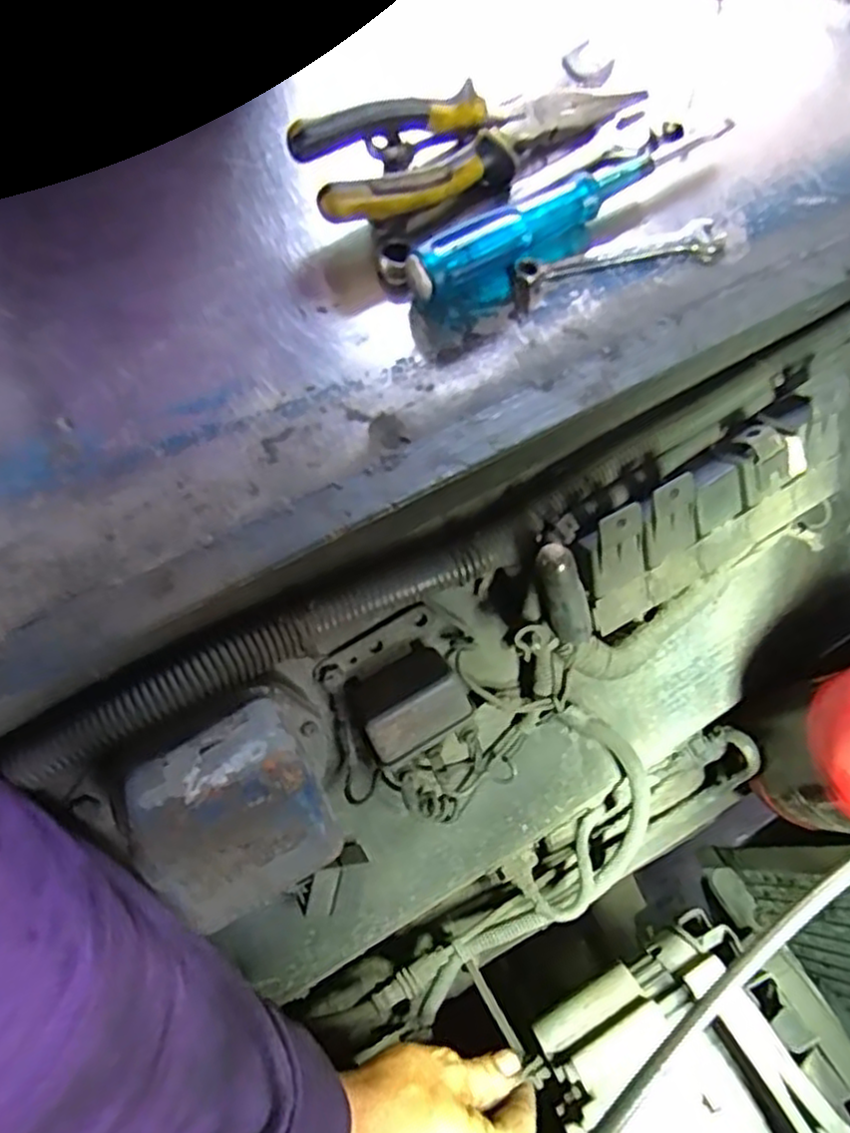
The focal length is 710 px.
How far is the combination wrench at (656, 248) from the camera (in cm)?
34.9
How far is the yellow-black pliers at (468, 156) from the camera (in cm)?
35.1
